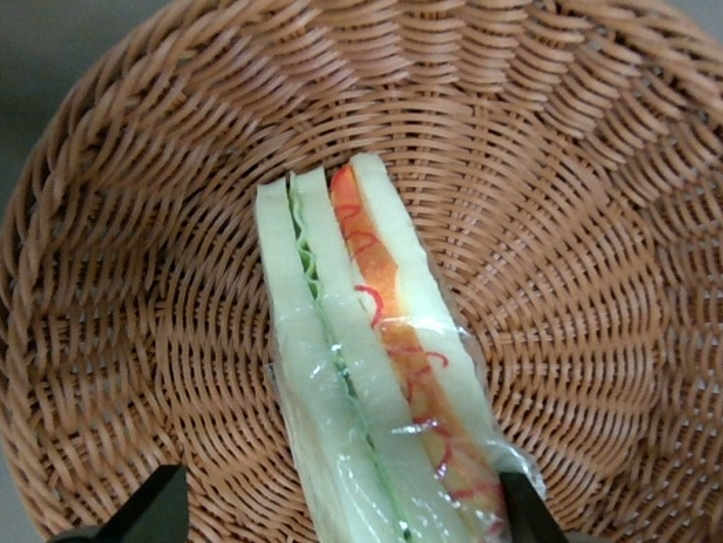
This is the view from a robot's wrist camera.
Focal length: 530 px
[request] what depth is the spot at (425,527) at
Options: 1.5 in | 5.1 in | 9.3 in | 2.8 in
[reply] 5.1 in
[request] what depth is the spot at (112,439) at
Options: 31.7 in | 4.4 in | 8.6 in | 16.5 in
[reply] 8.6 in
[request] what depth is the sandwich seen at (370,404) at
Options: 2.8 in | 5.6 in
[reply] 5.6 in
[request] what depth is the spot at (491,57) at
Options: 2.0 in | 3.8 in | 7.2 in
[reply] 7.2 in
[request] what depth is the spot at (231,30) at
Options: 6.5 in | 14.1 in
[reply] 6.5 in
